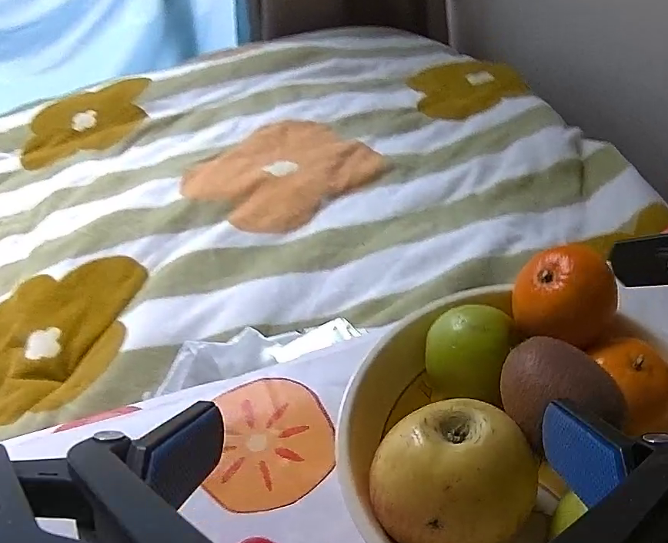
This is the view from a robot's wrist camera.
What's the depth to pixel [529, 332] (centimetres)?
28 cm.

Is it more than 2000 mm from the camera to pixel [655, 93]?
Nope.

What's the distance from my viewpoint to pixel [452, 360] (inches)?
11 in.

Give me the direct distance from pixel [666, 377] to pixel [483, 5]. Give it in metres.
1.21 m.

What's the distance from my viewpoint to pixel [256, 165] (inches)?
33 in.

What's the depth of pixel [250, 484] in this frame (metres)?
0.28 m.

